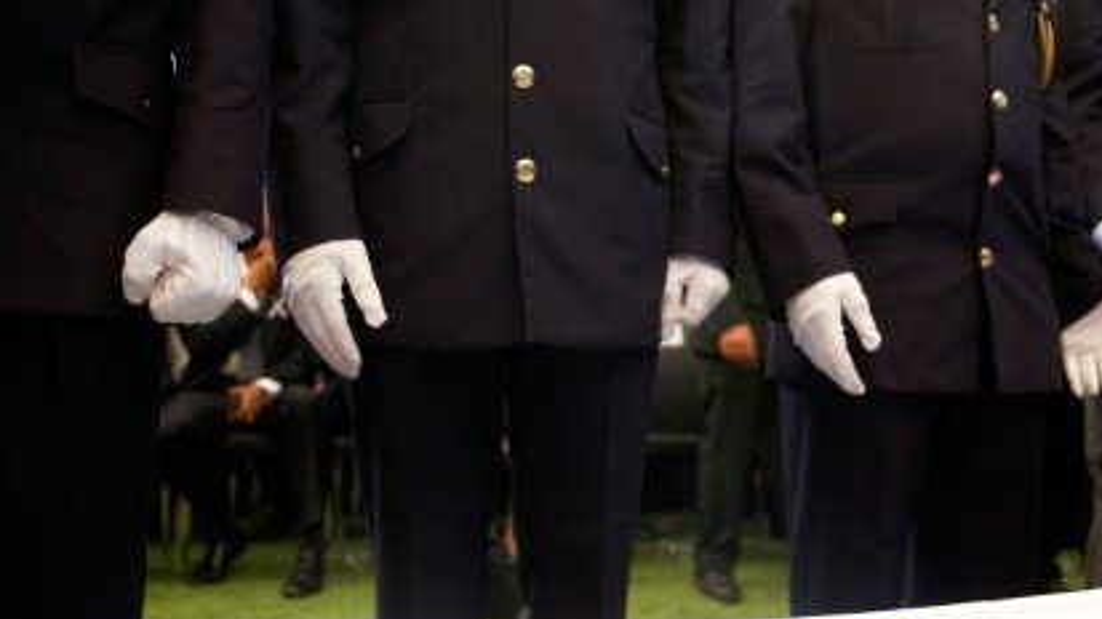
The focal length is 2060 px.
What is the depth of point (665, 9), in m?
2.945
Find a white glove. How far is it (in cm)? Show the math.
Pixel: (324, 300)
Endpoints: (324, 244), (348, 377)
Apparent size = √((348 - 324)² + (377 - 244)²) = 135 px
True size ≈ 17.7 cm
Depth = focal length × true size / apparent size = 2060 × 17.7 / 135 = 270.1 cm
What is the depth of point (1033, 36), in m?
3.245
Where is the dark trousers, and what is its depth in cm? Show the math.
Pixel: (462, 465)
Endpoints: (374, 545), (649, 401)
Apparent size = √((649 - 374)² + (545 - 401)²) = 310 px
True size ≈ 42.6 cm
Depth = focal length × true size / apparent size = 2060 × 42.6 / 310 = 283.1 cm
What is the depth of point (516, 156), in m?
2.795
